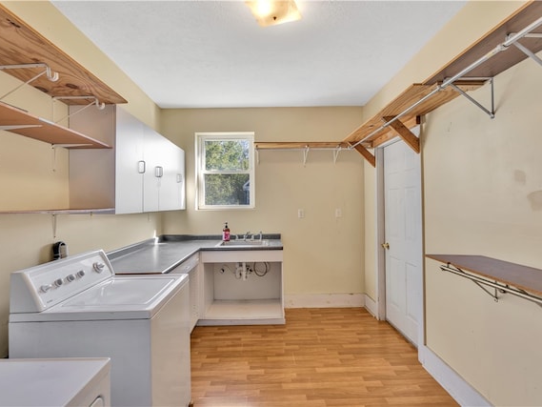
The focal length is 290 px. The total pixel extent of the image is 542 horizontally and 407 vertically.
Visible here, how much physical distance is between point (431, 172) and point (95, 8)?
253 cm

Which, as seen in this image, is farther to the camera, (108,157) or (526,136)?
(108,157)

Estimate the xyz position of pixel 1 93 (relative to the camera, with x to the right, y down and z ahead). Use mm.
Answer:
(-1330, -540, 1419)

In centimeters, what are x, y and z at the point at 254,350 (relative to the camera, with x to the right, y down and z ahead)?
(-15, 132, 262)

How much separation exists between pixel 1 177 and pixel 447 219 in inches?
104

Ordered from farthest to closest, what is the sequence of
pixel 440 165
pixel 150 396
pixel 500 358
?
pixel 440 165 → pixel 500 358 → pixel 150 396

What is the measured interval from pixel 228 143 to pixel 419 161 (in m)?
2.26

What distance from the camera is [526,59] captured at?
1.38 meters

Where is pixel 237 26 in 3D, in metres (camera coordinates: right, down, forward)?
(-0.23, -1.21, 1.99)

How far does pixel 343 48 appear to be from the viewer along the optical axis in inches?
89.7

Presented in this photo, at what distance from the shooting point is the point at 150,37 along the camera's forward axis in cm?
208

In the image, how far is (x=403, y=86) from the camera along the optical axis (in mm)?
2643

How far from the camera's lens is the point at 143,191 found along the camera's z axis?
2316 millimetres

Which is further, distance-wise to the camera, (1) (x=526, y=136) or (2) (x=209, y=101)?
(2) (x=209, y=101)

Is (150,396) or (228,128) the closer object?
(150,396)

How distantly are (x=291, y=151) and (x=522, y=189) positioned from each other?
2487mm

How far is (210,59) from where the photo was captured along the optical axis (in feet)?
7.91

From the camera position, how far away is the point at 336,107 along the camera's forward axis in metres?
3.67

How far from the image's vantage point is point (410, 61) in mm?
2516

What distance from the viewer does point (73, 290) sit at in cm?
151

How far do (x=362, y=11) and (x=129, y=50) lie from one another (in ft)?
5.64

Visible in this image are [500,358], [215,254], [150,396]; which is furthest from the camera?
[215,254]

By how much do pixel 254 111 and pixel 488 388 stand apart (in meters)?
3.29
